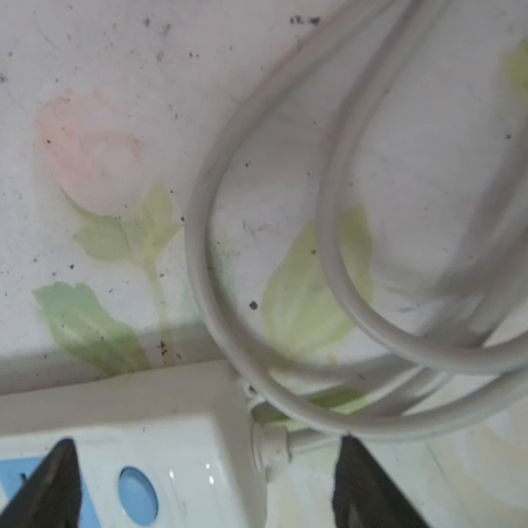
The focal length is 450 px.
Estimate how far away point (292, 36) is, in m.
0.128
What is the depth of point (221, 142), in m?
0.137
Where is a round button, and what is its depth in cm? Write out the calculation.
Pixel: (137, 495)
Edge pixels: (124, 469), (151, 524)
Size in pixels = √((151 − 124)² + (524 − 469)²) = 61 px
True size ≈ 2.0 cm
Depth = focal length × true size ÷ size in pixels = 450 × 2.0 ÷ 61 = 14.8 cm
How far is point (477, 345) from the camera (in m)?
0.131
